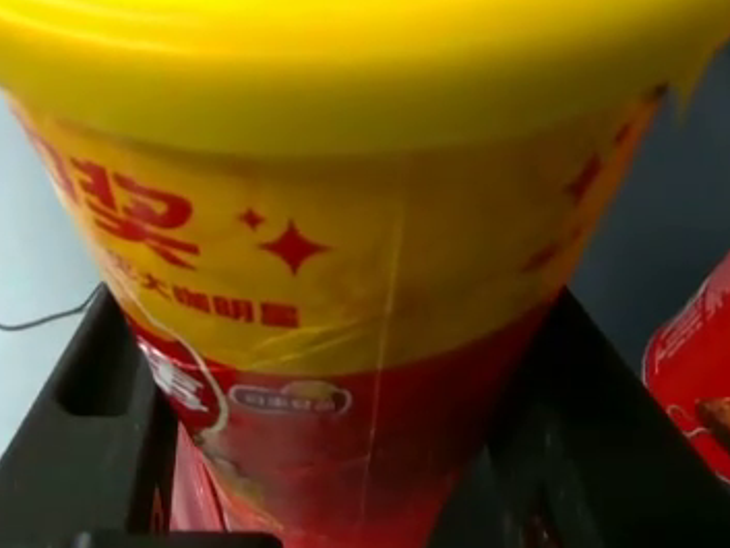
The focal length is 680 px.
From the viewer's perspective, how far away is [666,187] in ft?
0.987

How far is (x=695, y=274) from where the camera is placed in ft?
0.911

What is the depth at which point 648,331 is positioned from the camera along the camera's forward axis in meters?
0.263

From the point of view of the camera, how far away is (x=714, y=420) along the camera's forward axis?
0.706 ft

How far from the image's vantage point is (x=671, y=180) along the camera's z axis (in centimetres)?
30.3

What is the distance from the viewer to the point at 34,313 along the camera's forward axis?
4.070 ft

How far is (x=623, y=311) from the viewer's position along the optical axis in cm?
26.7

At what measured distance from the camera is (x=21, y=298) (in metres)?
1.260

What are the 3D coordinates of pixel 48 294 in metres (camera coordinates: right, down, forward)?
(-0.618, 0.043, 1.262)

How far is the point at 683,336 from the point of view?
22.2cm
